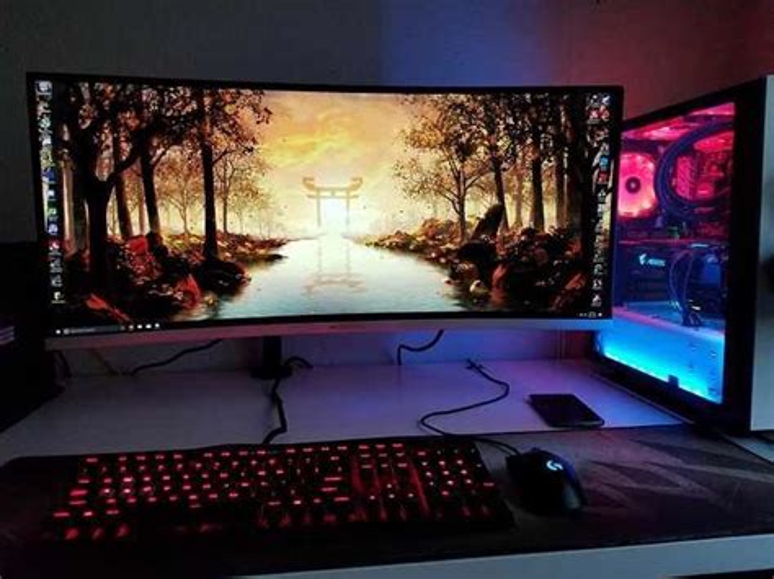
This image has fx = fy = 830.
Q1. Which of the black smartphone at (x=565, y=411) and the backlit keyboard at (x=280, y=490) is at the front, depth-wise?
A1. The backlit keyboard

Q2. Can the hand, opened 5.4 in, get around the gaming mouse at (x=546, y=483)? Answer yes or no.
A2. Yes

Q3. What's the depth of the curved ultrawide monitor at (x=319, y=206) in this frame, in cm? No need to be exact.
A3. 110 cm

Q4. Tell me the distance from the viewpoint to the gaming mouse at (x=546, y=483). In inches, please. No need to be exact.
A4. 32 in

